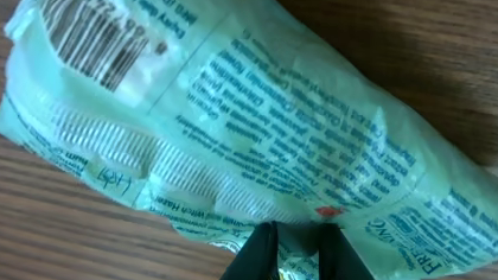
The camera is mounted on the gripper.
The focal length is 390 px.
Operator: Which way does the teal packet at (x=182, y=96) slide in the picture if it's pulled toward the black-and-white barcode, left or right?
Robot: Left
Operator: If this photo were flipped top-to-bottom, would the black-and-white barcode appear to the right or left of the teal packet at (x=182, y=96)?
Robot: Left
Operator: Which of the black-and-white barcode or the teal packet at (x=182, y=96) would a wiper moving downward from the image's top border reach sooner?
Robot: The black-and-white barcode
